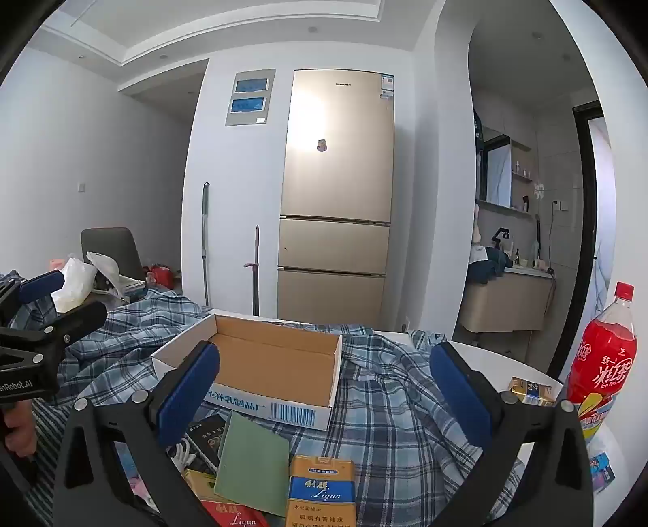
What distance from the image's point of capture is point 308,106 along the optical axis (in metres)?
1.02

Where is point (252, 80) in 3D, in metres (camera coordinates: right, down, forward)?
(-0.542, -1.456, 1.436)

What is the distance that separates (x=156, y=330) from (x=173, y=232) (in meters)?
3.44

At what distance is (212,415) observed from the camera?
0.21m

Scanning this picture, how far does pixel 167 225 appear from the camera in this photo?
3.01 metres

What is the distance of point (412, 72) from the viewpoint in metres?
1.37

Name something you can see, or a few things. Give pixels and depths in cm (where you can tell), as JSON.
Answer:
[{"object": "red bottle", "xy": [604, 357]}, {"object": "fridge", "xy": [338, 162], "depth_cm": 107.6}]

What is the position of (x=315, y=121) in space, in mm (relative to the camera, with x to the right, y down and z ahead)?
(-35, -714, 1040)

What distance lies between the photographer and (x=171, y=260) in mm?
3187

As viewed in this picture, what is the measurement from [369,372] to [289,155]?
40.63 inches

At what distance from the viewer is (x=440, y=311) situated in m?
1.26

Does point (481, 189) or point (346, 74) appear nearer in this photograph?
point (346, 74)

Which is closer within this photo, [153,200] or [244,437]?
[244,437]

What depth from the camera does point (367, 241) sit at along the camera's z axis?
1139 millimetres

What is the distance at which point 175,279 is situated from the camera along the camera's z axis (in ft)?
9.47

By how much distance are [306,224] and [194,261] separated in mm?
1099

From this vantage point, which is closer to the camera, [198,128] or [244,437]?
[244,437]

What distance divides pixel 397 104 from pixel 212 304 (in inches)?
80.56
